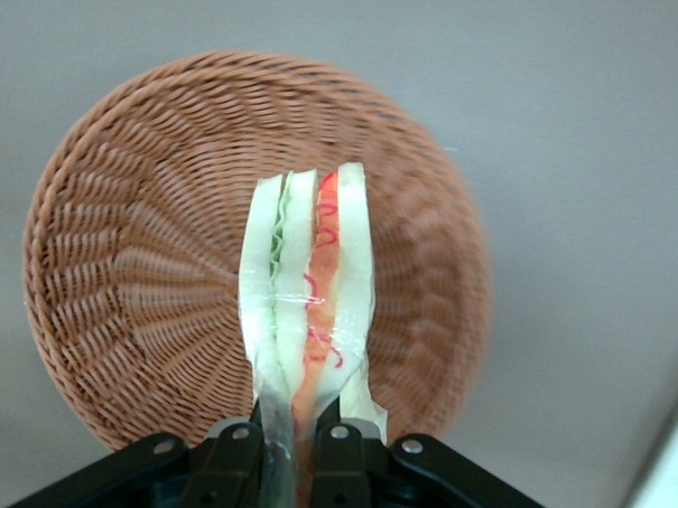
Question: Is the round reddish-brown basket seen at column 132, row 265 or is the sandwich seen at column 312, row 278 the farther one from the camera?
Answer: Between the sandwich seen at column 312, row 278 and the round reddish-brown basket seen at column 132, row 265, the one that lies farther from the camera is the round reddish-brown basket.

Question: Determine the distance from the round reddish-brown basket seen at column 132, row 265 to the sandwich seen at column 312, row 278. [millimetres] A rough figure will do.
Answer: The segment joining the round reddish-brown basket seen at column 132, row 265 and the sandwich seen at column 312, row 278 has a length of 208 mm.

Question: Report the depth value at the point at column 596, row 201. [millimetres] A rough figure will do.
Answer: Relative to the camera, the point at column 596, row 201 sits at a depth of 295 mm.

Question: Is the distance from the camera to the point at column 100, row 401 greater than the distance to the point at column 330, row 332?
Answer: Yes

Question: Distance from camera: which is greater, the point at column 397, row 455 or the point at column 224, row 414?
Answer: Of the point at column 397, row 455 and the point at column 224, row 414, the camera is farther from the point at column 224, row 414.

